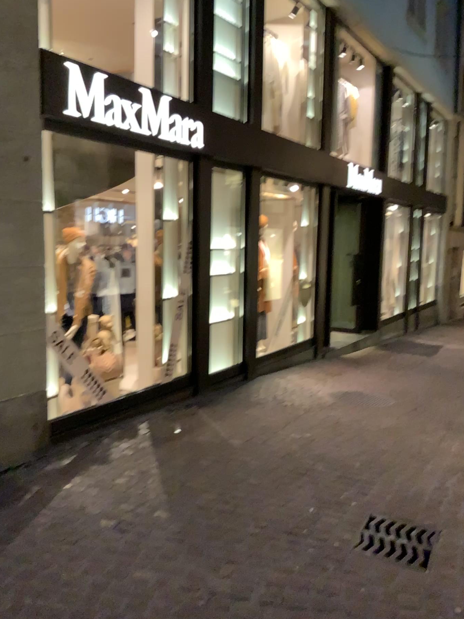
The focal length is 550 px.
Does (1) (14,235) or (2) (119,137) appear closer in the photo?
(1) (14,235)

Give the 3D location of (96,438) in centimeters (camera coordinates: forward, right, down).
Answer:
(422, -105, 99)

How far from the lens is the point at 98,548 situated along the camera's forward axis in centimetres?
266

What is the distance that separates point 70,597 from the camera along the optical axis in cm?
228

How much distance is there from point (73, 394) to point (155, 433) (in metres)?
0.74

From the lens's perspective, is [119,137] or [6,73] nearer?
[6,73]

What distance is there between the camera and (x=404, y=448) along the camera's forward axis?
433 centimetres

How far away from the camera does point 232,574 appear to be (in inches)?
98.5

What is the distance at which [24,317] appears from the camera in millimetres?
3702

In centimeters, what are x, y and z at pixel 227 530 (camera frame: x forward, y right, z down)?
(291, -3, 117)

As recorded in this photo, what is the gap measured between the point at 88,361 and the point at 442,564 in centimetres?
298

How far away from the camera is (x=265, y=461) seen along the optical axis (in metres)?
3.94

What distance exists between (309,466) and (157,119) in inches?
124

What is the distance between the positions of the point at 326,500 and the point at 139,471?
1.22 meters

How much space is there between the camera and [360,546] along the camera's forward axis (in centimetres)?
283

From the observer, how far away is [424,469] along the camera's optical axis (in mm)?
3939

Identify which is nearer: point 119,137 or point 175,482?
point 175,482

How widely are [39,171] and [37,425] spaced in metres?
1.78

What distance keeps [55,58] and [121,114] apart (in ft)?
2.37

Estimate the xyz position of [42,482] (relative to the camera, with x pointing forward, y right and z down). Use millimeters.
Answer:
(3374, -1170, 1063)

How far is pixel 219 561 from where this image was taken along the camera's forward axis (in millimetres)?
2604
